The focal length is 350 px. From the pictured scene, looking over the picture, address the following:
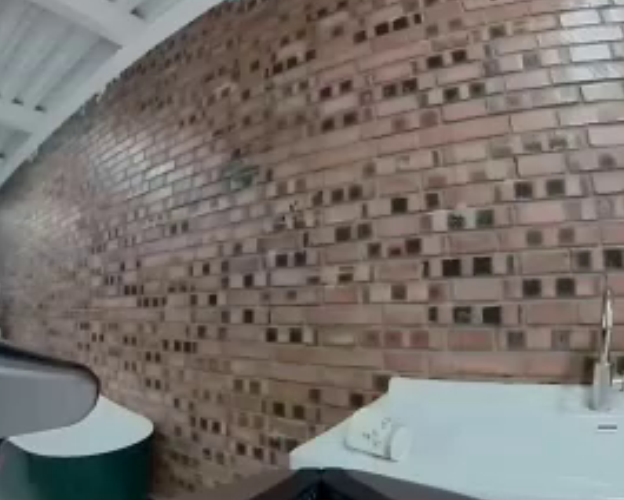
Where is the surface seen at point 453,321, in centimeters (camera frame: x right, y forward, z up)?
(35.7, 84.1, -17.7)

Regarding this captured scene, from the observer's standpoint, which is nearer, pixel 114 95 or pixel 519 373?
pixel 519 373

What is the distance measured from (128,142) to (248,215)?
1.03 metres

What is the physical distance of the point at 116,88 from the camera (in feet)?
6.48

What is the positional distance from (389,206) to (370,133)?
0.789 ft

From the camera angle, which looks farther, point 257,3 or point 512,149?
point 257,3

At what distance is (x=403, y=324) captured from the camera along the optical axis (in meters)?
0.91

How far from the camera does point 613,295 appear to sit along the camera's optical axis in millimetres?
656

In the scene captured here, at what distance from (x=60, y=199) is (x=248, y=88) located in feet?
5.69

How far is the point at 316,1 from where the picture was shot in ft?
4.08

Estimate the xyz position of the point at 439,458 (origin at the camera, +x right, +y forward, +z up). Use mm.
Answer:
(212, 504, -342)

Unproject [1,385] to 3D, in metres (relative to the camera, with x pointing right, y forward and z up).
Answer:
(-0.121, 0.105, -0.049)

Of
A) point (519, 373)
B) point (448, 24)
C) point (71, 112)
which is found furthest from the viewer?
point (71, 112)

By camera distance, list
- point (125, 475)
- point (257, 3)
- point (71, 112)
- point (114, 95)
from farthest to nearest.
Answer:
point (71, 112) > point (114, 95) > point (257, 3) > point (125, 475)

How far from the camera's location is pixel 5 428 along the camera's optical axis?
107 millimetres

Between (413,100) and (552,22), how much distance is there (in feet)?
1.52

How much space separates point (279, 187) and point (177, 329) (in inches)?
27.52

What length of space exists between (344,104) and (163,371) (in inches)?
48.97

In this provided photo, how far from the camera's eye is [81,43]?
7.215ft

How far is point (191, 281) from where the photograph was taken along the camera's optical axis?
1347 millimetres

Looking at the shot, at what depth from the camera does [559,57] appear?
0.79 metres

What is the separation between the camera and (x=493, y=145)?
2.798 feet

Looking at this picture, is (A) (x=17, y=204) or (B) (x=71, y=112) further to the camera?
(A) (x=17, y=204)
